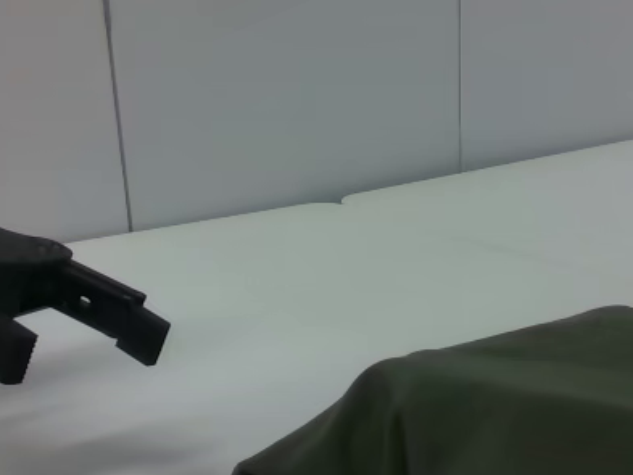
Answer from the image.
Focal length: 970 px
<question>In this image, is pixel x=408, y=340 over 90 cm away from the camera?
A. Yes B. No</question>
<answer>B.</answer>
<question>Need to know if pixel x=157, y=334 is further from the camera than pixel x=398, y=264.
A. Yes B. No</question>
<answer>B.</answer>
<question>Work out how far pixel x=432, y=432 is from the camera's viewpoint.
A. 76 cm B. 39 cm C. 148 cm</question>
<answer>B.</answer>
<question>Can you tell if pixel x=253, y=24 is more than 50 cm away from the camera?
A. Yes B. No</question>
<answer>A.</answer>
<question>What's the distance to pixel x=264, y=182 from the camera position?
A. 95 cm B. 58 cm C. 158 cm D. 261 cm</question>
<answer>A.</answer>
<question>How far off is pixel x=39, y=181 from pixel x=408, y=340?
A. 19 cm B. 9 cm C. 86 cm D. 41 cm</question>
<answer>D.</answer>
